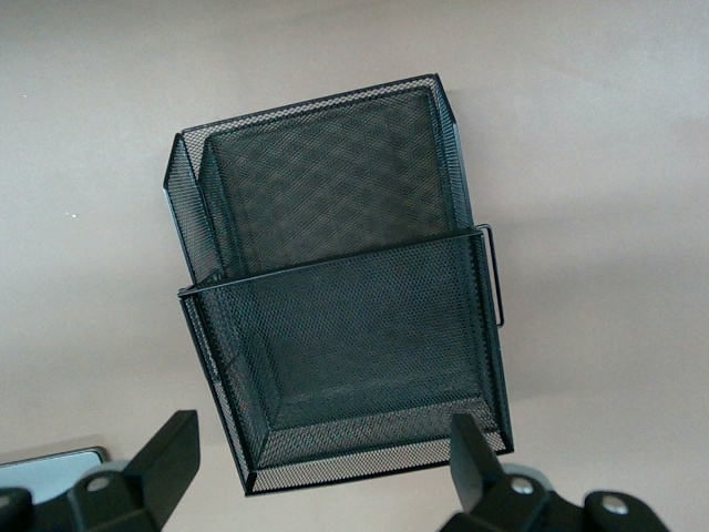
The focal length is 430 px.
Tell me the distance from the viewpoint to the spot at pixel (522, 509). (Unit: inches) 3.8 in
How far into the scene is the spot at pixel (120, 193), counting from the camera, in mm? 481 mm
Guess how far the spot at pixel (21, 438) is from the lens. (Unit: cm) 55.6 cm
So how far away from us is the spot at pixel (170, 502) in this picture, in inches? 4.9 in
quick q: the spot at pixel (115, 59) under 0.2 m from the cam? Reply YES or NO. NO
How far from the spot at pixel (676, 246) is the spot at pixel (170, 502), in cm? 55.0 cm
